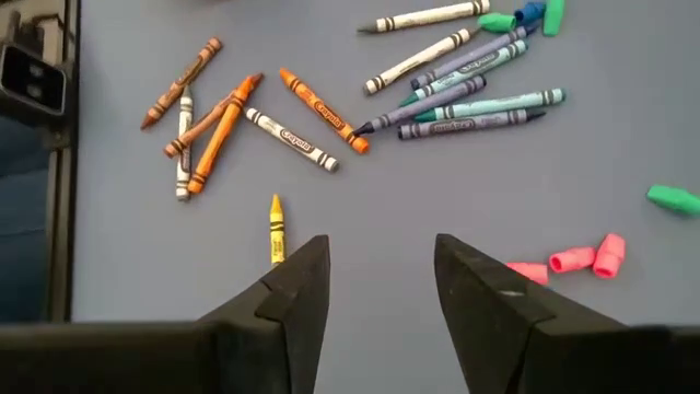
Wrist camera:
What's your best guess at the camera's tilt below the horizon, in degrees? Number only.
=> 73
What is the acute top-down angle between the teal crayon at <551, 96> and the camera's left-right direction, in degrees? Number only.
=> 6
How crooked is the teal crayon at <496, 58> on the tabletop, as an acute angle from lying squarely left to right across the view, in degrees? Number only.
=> 24
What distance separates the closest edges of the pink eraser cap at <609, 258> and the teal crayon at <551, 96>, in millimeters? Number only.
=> 82
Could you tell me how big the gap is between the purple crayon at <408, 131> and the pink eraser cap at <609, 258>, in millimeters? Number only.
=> 78
